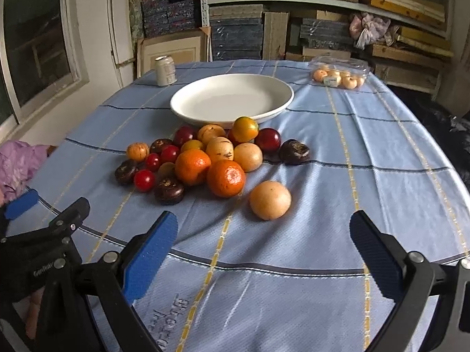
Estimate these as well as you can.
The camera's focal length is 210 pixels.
Tell me the width of the pale orange fruit seen at (270, 200) in the real world.

46 millimetres

Compute the norm of the vector from the white plate seen at (231, 97) to the can seen at (164, 70).

262 millimetres

From the camera's point of view, which is nearer: the pale orange fruit seen at (270, 200) or the can seen at (164, 70)?

The pale orange fruit

